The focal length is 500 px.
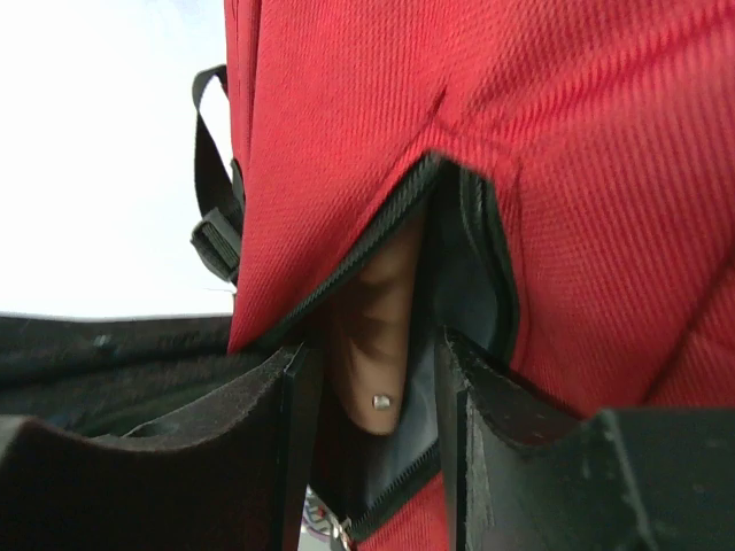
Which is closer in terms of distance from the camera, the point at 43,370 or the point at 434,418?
the point at 43,370

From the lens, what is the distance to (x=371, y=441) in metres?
0.165

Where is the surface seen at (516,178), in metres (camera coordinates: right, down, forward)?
(0.023, -0.015, 0.075)

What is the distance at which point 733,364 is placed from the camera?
69mm

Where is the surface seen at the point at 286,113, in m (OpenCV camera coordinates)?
(-0.016, -0.033, 0.103)

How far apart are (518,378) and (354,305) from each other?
48mm

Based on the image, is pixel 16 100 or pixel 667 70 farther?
pixel 16 100

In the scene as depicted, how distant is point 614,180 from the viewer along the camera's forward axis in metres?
0.066

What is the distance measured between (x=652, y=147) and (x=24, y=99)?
647 mm

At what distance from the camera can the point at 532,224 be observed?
0.255ft

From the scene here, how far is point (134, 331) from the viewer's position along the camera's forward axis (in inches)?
4.54

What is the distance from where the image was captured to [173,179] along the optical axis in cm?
63.9

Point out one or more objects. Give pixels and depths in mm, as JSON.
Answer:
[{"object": "tan wallet", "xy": [379, 327], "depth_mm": 137}]

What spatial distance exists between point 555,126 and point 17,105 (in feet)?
2.087

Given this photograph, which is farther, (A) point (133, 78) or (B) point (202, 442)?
(A) point (133, 78)

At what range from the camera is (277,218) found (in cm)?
10.8

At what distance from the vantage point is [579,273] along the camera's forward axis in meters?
0.076

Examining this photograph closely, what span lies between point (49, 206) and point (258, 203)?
593 millimetres
